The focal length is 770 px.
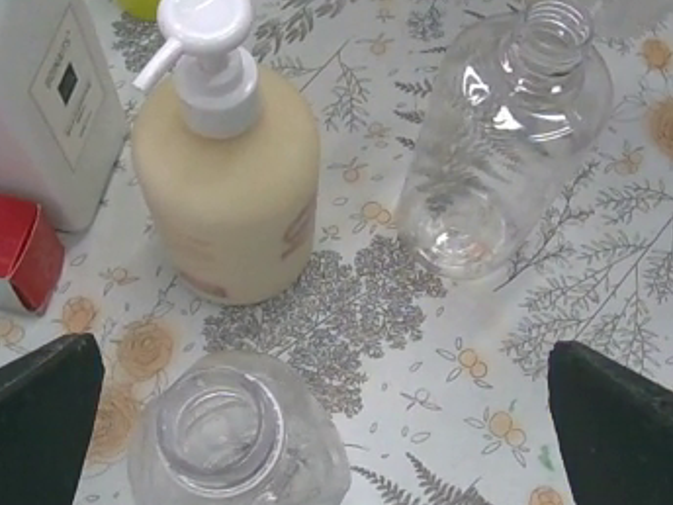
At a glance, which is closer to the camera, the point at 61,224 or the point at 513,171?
the point at 513,171

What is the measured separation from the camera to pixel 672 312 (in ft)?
1.352

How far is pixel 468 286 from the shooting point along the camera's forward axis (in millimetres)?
412

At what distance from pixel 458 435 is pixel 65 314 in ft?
0.686

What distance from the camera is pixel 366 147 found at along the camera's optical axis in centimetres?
44.0

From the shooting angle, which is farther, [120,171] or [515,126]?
[120,171]

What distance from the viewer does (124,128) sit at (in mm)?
424

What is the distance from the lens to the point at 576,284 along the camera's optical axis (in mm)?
415

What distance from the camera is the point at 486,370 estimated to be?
39.4 cm

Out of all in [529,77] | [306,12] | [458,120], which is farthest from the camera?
[306,12]

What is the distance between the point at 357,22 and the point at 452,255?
0.171 meters

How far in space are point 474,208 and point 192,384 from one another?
7.47 inches

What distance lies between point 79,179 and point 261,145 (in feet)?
0.430

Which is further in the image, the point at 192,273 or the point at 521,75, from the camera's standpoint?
the point at 192,273

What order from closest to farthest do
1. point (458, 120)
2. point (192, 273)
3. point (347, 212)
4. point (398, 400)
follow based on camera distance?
point (458, 120), point (192, 273), point (398, 400), point (347, 212)

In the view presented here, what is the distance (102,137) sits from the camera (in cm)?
39.6

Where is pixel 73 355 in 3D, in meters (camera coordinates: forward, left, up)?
(0.138, 0.048, -0.019)

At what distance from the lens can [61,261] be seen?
1.311 feet

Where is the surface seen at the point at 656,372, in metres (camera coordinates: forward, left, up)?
(0.399, -0.167, -0.063)

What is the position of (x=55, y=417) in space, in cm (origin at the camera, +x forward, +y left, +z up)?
(12.8, 4.7, -2.8)

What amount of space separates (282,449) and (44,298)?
0.243m

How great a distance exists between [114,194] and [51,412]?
30.7 centimetres

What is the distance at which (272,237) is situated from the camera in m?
0.324
